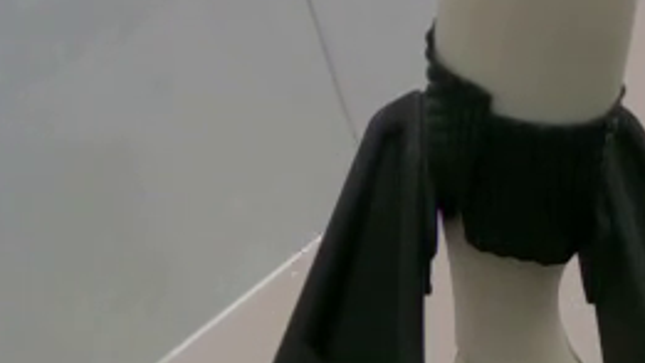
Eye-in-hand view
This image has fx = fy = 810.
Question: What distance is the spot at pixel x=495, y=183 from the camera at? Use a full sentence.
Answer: Along the camera's viewing axis, the spot at pixel x=495, y=183 is 9.4 cm out.

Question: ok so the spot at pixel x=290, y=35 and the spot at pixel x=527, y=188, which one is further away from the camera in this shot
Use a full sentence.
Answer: Checking the spot at pixel x=290, y=35 against the spot at pixel x=527, y=188, the farther from the camera turns out to be the spot at pixel x=290, y=35.

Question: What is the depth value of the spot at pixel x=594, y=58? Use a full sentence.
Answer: Looking through the camera, the spot at pixel x=594, y=58 is about 8.4 cm away.

